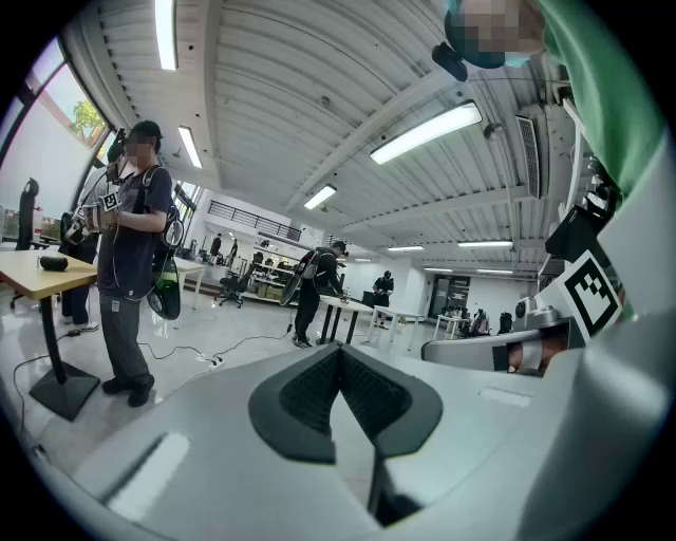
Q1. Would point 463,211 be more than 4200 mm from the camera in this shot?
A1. No.

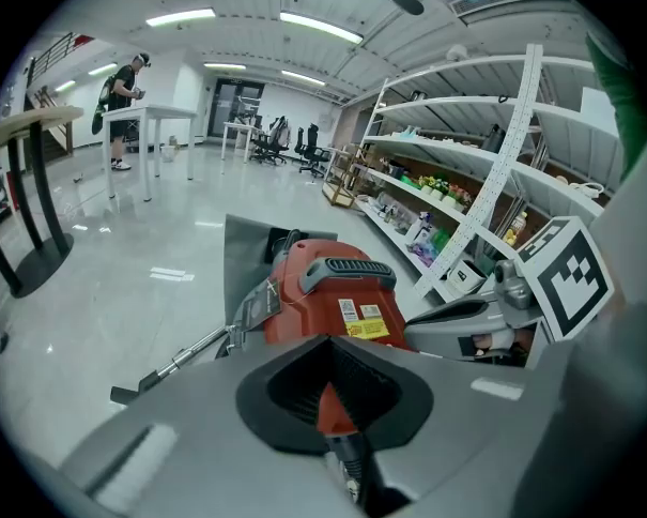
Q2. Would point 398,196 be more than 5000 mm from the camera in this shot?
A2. No.

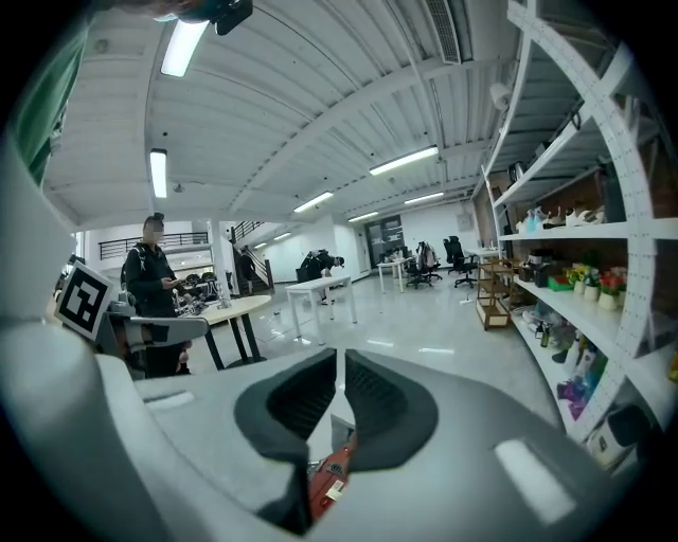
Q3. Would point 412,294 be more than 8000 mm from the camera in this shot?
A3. No.

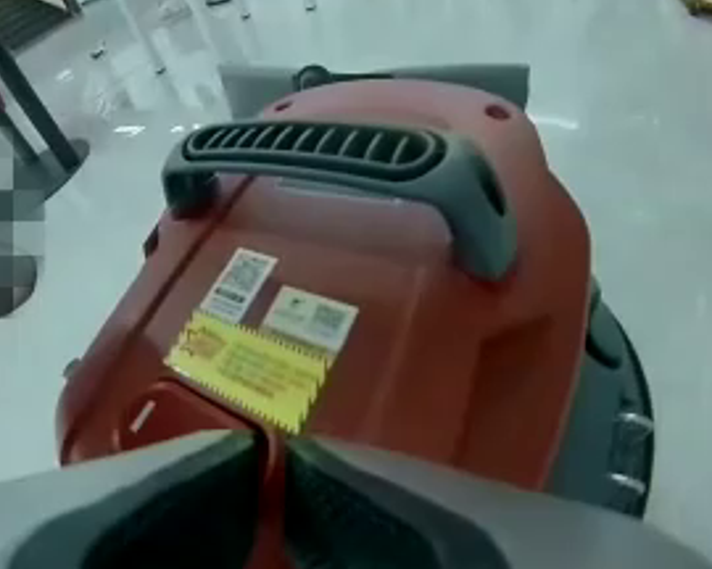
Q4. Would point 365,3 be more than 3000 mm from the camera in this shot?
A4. No.

